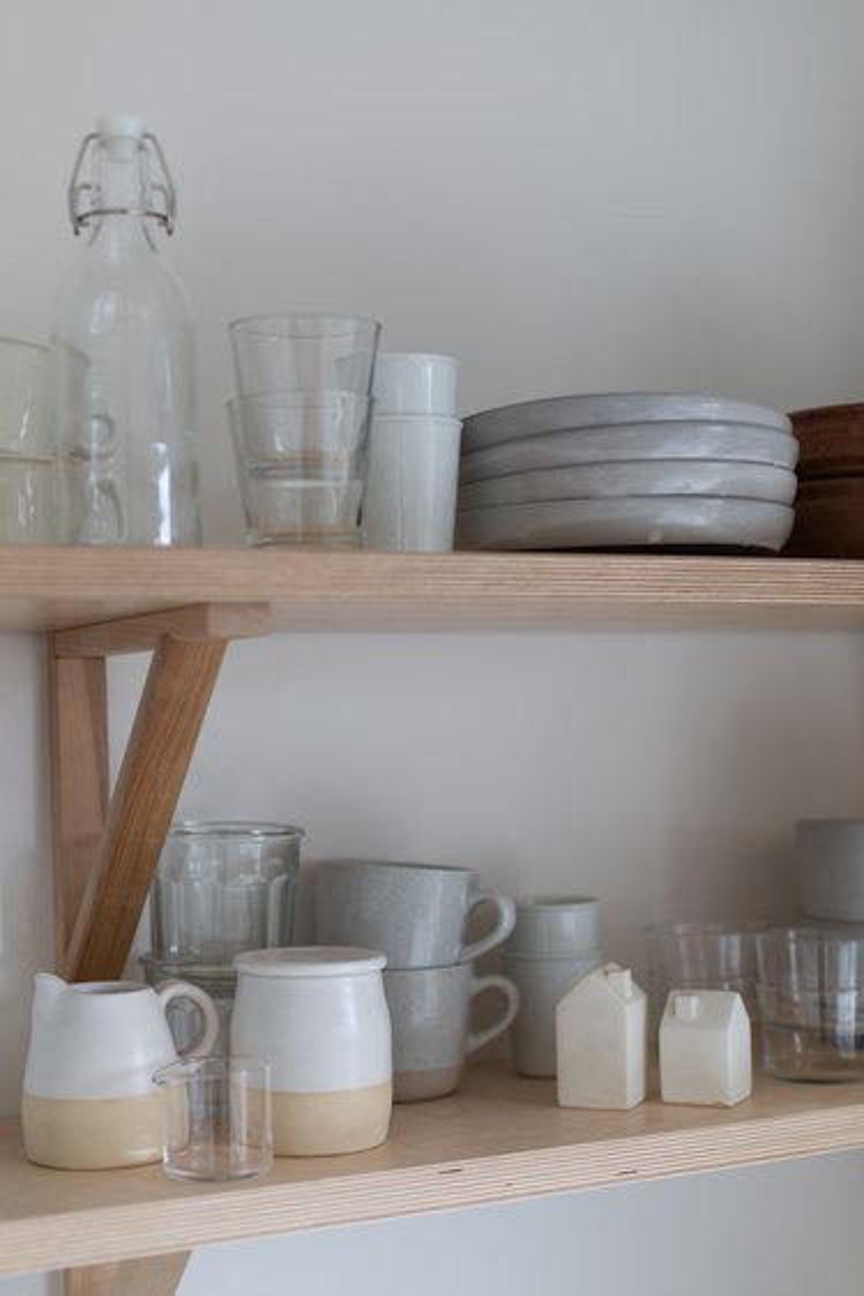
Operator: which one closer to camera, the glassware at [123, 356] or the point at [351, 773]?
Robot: the glassware at [123, 356]
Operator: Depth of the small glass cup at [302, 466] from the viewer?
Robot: 5.5ft
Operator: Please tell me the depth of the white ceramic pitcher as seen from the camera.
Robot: 5.4ft
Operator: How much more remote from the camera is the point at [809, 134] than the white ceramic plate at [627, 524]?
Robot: 1.3ft
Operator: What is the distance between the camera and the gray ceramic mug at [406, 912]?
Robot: 5.9ft
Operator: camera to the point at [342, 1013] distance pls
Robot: 5.5ft
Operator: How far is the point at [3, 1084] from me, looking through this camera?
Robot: 6.0ft
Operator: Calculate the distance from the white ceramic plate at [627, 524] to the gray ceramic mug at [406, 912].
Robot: 0.9ft
